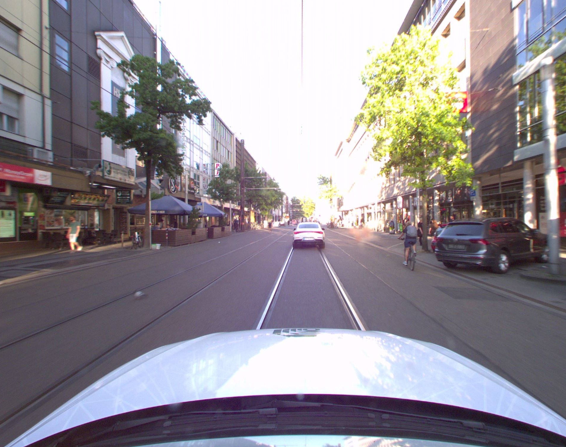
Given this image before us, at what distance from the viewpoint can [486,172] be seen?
51.9ft

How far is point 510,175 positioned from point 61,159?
2476 cm

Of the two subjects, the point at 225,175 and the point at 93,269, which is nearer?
the point at 93,269

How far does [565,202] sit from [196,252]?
18.5 meters

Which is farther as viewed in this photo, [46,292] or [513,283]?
[513,283]

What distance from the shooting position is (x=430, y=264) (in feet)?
34.4

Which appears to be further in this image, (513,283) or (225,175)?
(225,175)

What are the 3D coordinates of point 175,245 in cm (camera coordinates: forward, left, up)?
(1791, 657, -129)

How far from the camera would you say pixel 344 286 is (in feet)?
21.9

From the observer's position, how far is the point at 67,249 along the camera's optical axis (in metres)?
14.7

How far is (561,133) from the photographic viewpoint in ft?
40.4

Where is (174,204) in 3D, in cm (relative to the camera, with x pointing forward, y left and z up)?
(2037, 753, 134)

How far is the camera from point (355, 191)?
53521 mm

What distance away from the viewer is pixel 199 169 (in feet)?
121

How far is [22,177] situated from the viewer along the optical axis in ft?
36.6

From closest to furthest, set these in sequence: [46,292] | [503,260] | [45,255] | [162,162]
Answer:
[46,292] < [503,260] < [45,255] < [162,162]

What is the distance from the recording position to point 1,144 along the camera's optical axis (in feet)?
43.0

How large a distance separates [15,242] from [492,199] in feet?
95.0

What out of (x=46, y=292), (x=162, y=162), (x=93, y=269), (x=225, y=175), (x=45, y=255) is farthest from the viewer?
(x=225, y=175)

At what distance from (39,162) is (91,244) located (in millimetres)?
5681

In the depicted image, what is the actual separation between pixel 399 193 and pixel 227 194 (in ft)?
60.8

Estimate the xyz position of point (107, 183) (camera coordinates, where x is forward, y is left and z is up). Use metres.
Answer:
(16.01, 9.52, 2.15)

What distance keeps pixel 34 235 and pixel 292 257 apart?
41.7 feet
